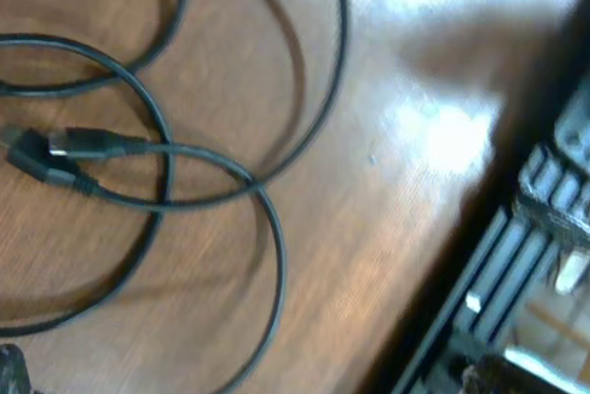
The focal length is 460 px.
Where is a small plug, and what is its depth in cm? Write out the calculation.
Position in the image: (76, 143)
Endpoints: (49, 143), (147, 143)
Apparent span = 147 - 49 = 98 px
Actual span ≈ 4.7 cm
Distance = focal length * actual span / apparent span = 460 * 4.7 / 98 = 22.1 cm
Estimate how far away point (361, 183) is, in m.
0.288
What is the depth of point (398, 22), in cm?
27.3
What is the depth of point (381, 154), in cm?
28.8
